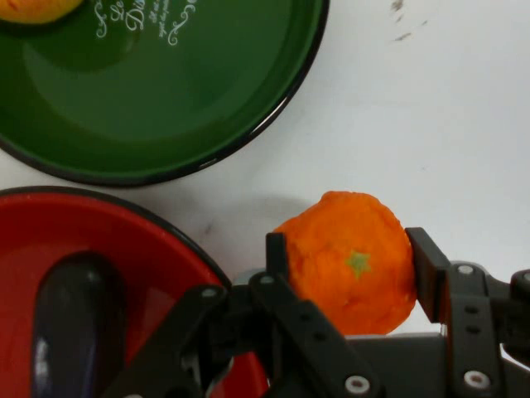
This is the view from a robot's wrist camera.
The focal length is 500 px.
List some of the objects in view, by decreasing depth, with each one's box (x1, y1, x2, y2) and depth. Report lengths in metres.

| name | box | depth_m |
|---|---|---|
| green plate | [0, 0, 329, 186] | 0.295 |
| red plate | [0, 187, 267, 398] | 0.266 |
| dark purple eggplant | [31, 252, 126, 398] | 0.234 |
| yellow orange fruit | [276, 192, 416, 335] | 0.173 |

